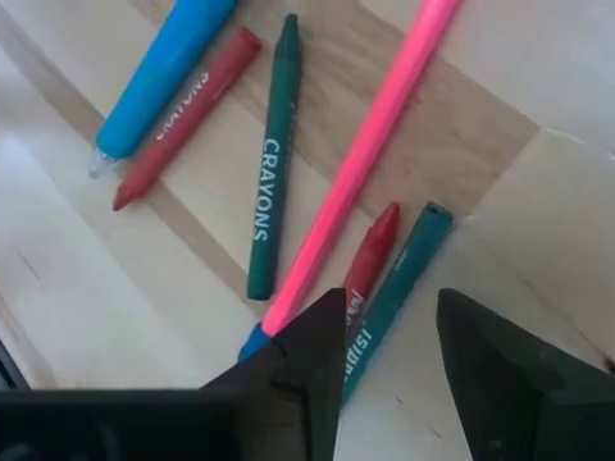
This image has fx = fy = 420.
is the dark green crayon at (273, 151) more right than the gripper fingers
Yes or no?
Answer:
No
how far ahead along the gripper direction is the teal crayon at (393, 288)
[centimeters]
Answer:
0.6 centimetres
Are you pointing at the long pink pencil closely enough that the miss is under 2 centimetres? Yes or no?
Answer:
No
Sideways move to line up with the small red crayon at (368, 266), please. [centimeters]
Answer:
0.6 centimetres left
Report the distance the long pink pencil lies ahead of the fingertips along the gripper's heading. [centimeters]
Answer:
2.0 centimetres
In the gripper's own coordinates, how far up or down is the dark green crayon at (273, 151) from its approach axis (centimeters)?
Answer:
3.4 centimetres up
